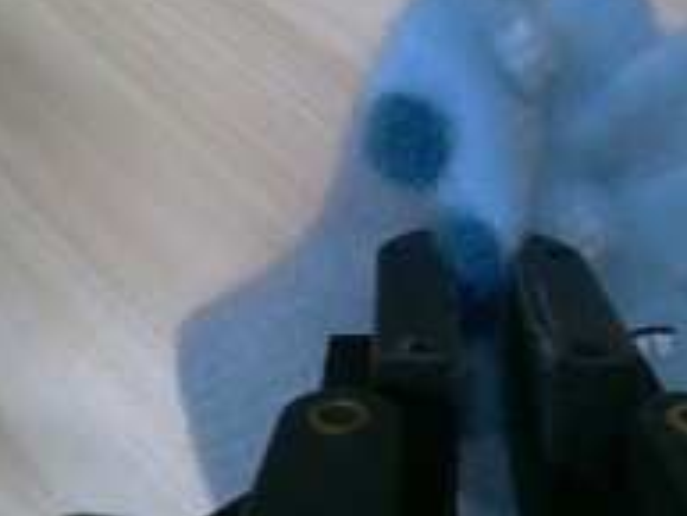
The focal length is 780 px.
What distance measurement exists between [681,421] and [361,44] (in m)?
0.143

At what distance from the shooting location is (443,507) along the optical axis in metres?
0.072

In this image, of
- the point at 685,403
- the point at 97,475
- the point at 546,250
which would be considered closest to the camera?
the point at 685,403

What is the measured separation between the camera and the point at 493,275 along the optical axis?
0.085 m

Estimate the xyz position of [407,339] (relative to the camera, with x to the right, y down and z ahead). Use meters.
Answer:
(0.006, 0.007, 0.070)

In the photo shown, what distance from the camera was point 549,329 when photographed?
0.231 feet

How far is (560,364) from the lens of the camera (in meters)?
0.065

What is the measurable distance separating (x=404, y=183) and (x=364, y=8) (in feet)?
0.365

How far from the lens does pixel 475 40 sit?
0.090 metres

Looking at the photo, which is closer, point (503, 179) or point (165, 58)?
point (503, 179)

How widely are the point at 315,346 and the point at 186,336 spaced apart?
3.05 inches

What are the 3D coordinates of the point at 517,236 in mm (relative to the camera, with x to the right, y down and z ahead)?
(20, -2, 86)

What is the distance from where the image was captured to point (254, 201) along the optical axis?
185 millimetres

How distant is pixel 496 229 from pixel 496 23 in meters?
0.026

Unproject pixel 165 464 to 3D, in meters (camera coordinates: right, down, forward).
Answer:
(-0.039, 0.046, 0.177)

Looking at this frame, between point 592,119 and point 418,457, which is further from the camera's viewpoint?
point 592,119

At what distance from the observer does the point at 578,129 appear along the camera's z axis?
0.381ft

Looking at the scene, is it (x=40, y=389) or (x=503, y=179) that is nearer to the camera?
(x=503, y=179)

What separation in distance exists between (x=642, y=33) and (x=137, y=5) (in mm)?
135

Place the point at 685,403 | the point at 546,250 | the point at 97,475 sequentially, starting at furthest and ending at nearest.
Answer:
1. the point at 97,475
2. the point at 546,250
3. the point at 685,403

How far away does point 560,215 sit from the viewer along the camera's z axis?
0.106 m

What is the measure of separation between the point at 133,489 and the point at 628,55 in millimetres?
137

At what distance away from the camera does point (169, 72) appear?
7.78 inches
